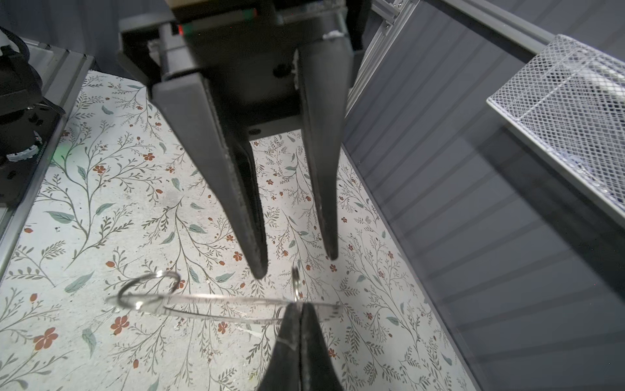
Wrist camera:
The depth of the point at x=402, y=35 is 668 mm.
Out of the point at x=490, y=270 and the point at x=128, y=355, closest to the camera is the point at x=128, y=355.
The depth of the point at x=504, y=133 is 453 mm.
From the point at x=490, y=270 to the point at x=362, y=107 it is 583 mm.
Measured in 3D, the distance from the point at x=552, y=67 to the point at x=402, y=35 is 452 mm.
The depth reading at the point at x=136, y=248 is 330 mm.
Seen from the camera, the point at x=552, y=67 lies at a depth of 315 mm.
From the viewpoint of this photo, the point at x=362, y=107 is 798 mm away.
